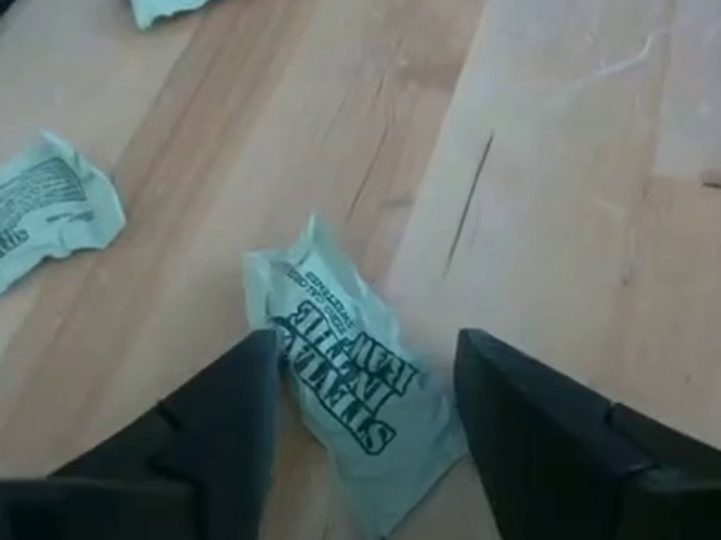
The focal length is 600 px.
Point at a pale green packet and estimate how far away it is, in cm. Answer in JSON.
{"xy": [378, 413], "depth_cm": 10.4}
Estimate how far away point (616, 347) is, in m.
0.109
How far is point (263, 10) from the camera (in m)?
0.166
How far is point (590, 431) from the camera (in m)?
0.069
